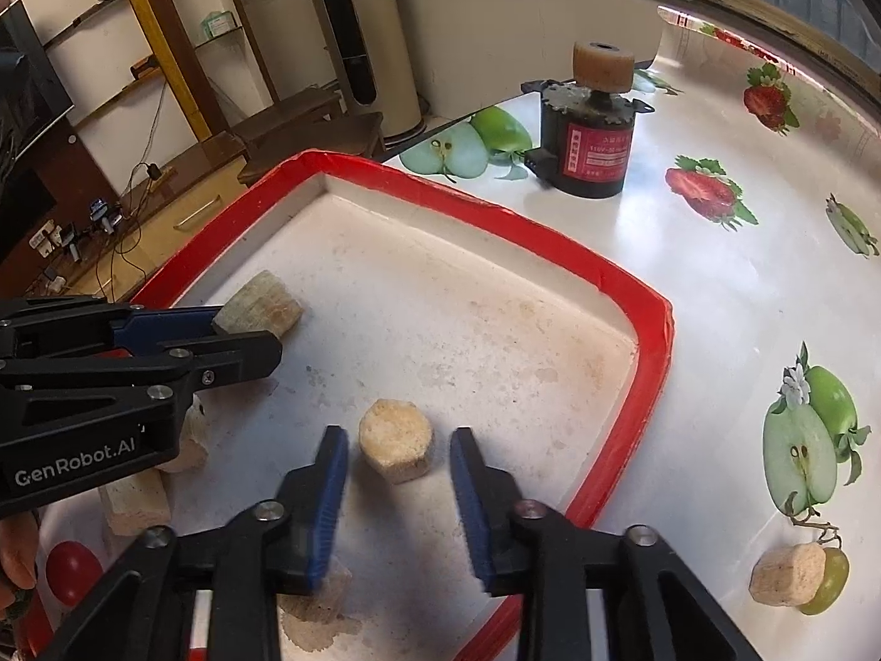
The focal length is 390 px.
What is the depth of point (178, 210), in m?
1.35
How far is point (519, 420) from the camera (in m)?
0.13
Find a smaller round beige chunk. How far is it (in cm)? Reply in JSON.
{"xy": [393, 431], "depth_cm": 12.0}
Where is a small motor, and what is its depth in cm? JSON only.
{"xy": [581, 157], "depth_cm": 18.0}
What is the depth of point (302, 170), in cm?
20.2
